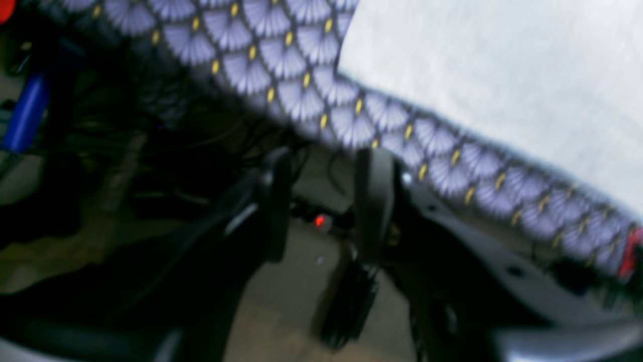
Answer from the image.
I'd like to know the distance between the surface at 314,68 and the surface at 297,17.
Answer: 35 mm
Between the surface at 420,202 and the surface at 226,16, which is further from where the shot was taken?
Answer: the surface at 226,16
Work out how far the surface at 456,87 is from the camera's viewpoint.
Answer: 197 mm
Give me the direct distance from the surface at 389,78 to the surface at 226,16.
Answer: 117 mm
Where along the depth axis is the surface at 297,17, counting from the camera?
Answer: 184 mm
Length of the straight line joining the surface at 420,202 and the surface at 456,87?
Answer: 151 mm
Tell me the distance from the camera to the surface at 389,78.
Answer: 192 mm
